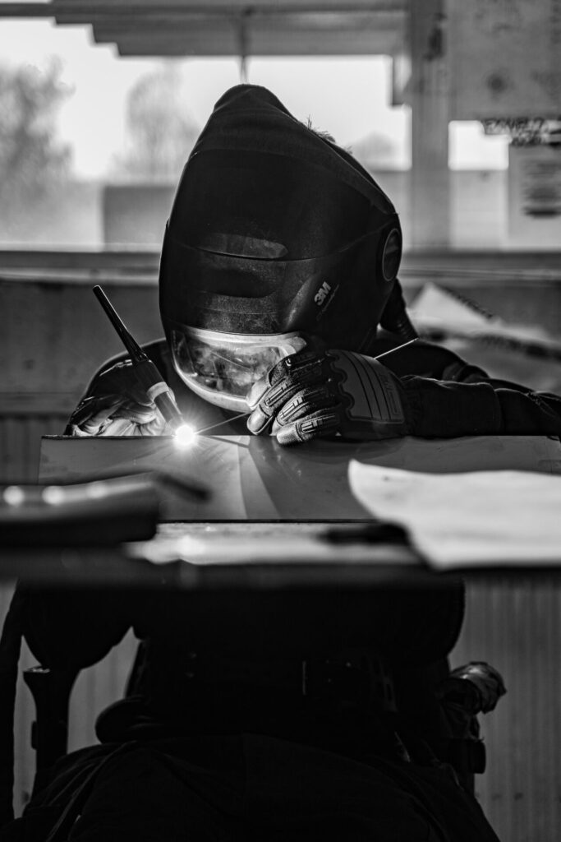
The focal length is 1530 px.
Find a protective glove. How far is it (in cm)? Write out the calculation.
Pixel: (326, 398)
Endpoints: (247, 398), (402, 400)
Apparent size = sqrt((402 - 247)^2 + (400 - 398)^2) = 155 px
Actual size: about 15.7 cm
Distance from the camera = focal length * actual size / apparent size = 1530 * 15.7 / 155 = 155.0 cm
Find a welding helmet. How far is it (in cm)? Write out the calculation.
Pixel: (271, 247)
Endpoints: (236, 409), (296, 120)
Apparent size = sqrt((296 - 236)^2 + (409 - 120)^2) = 295 px
Actual size: about 32.9 cm
Distance from the camera = focal length * actual size / apparent size = 1530 * 32.9 / 295 = 170.6 cm
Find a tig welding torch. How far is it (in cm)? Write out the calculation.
Pixel: (144, 368)
Endpoints: (95, 287), (177, 428)
Apparent size = sqrt((177 - 95)^2 + (428 - 287)^2) = 163 px
Actual size: about 18.1 cm
Distance from the camera = focal length * actual size / apparent size = 1530 * 18.1 / 163 = 169.9 cm
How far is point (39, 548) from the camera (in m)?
1.112
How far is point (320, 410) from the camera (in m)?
1.533
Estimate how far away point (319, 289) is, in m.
1.707
